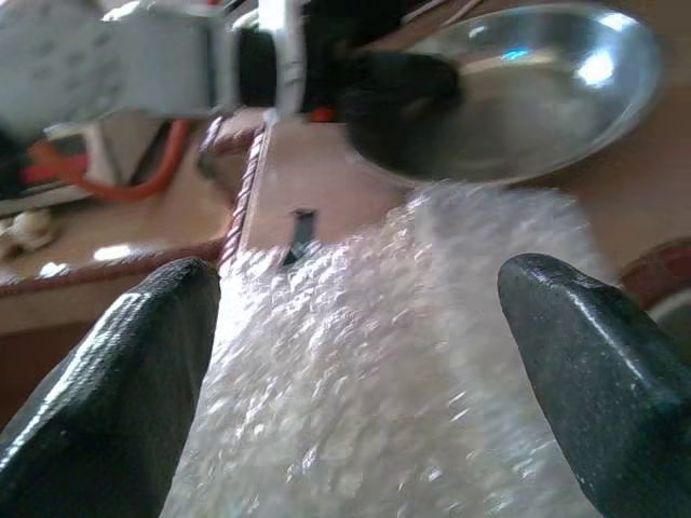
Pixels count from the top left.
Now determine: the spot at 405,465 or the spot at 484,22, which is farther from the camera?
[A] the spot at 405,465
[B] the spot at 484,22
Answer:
B
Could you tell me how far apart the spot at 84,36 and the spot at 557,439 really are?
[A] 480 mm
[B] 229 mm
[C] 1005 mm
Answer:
B
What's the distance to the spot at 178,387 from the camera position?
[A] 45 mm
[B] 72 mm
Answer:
B
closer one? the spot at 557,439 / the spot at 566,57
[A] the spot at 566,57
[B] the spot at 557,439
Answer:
B
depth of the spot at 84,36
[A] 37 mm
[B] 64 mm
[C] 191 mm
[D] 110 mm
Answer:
C
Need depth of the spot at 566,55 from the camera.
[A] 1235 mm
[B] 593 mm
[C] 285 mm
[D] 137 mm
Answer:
C
